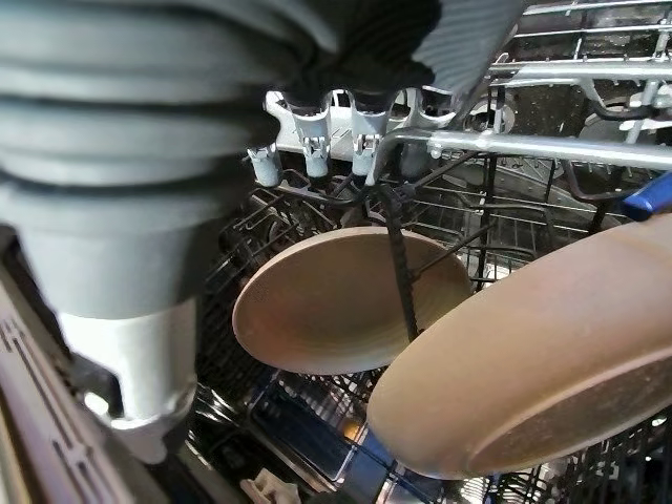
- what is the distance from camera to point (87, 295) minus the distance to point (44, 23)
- 2.5 cm
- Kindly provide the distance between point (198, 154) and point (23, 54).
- 2.3 cm
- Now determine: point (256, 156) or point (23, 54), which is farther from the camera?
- point (256, 156)
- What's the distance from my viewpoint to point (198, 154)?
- 5.3 cm
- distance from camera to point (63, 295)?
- 6.2 cm
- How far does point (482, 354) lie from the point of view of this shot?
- 11.3 cm
